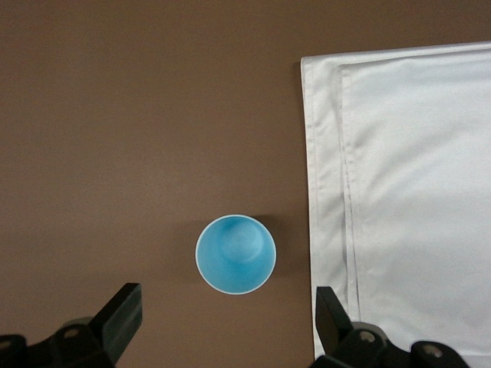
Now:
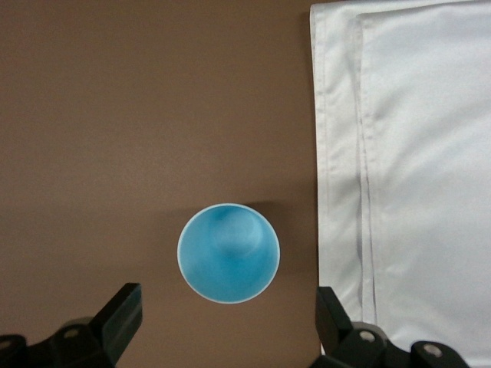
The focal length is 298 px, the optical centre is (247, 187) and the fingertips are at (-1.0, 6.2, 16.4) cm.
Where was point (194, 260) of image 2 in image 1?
[208, 263]
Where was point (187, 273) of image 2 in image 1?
[203, 271]
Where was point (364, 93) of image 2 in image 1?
[346, 126]
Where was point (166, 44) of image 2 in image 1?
[184, 88]
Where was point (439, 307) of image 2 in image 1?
[413, 304]
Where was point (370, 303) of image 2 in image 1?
[355, 300]
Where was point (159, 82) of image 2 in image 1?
[178, 118]
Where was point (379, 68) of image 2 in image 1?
[357, 106]
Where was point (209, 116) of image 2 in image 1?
[220, 145]
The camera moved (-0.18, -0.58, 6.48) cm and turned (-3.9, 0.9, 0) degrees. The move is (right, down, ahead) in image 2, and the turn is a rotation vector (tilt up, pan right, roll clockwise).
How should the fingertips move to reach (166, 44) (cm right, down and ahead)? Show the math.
Same point in image 1: (184, 88)
Lens distortion: small
Without the rotation = (184, 88) rotated by (3.9, -0.9, 0) degrees = (177, 65)
Parallax in y = 65 - 44 = 21 px
Pixels from centre = 65 - 187 = -122 px
Depth = (focal length · move down - pixels from centre · move ahead) / parallax = (298 · (-0.58) - (-122) · 6.48) / 21 = (-172.84 - (-790.56)) / 21 = 617.72 / 21 = 29.4 cm
Right of the camera = (x - centre x) · depth / focal length = (166 - 247) · 29.4 / 298 = -8.0 cm
Down from the camera = (y - centre y) · depth / focal length = (44 - 187) · 29.4 / 298 = -14.1 cm
Offset = (right, down, depth) - fingertips = (-8.0, -14.1, 29.4) - (-1.0, 6.2, 16.4) = (-7.0, -20.3, 13.0) cm
Would closing now pinch that exact spot? no
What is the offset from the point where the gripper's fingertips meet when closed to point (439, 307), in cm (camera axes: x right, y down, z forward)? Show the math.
Same point in image 1: (413, 304)
Lens distortion: small
Without the rotation = (413, 304) rotated by (3.9, -0.9, 0) degrees = (403, 280)
Parallax in x = 403 - 439 = -36 px
Pixels from centre = 403 - 247 = 156 px
Depth = (focal length · move right - pixels from centre · move ahead) / parallax = (298 · (-0.18) - 156 · 6.48) / (-36) = (-53.64 - 1010.88) / (-36) = -1064.52 / (-36) = 29.6 cm
Right of the camera ≈ 19.3 cm
Down from the camera ≈ 12.1 cm
Offset = (right, down, depth) - fingertips = (19.3, 12.1, 29.6) - (-1.0, 6.2, 16.4) = (20.3, 5.9, 13.2) cm
Would closing now pinch that exact spot? no
